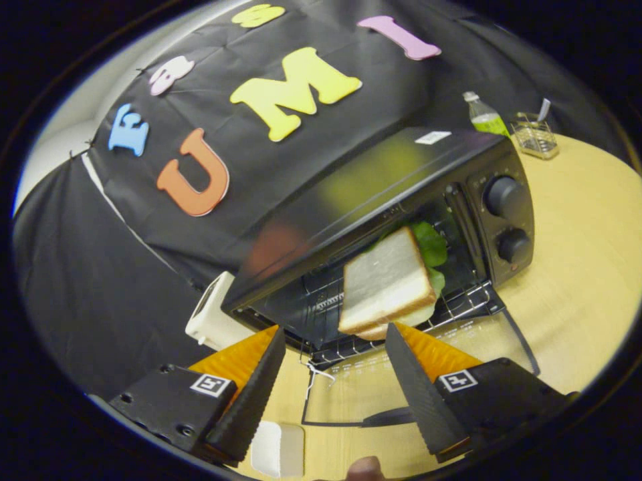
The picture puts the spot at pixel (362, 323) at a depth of 18.1 centimeters.
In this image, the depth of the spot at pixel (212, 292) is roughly 46.1 centimeters.
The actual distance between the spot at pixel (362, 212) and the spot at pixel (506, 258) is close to 14.9 centimeters.
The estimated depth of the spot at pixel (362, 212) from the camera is 15.2 centimeters.
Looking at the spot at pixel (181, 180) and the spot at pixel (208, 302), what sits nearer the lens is the spot at pixel (208, 302).
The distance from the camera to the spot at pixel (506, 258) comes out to 15.0 centimeters.
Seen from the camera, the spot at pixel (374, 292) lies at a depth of 19.9 centimeters.
